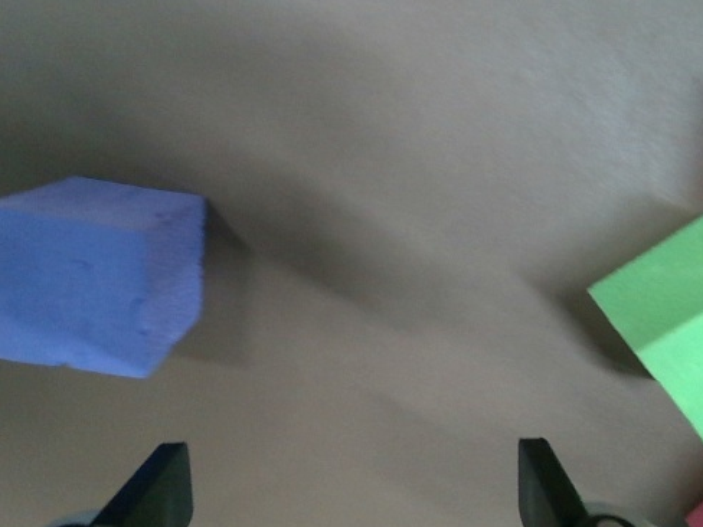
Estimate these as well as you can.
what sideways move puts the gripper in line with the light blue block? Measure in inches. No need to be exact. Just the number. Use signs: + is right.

-4

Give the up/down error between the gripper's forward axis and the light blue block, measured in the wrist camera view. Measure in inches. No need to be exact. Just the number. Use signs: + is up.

+2

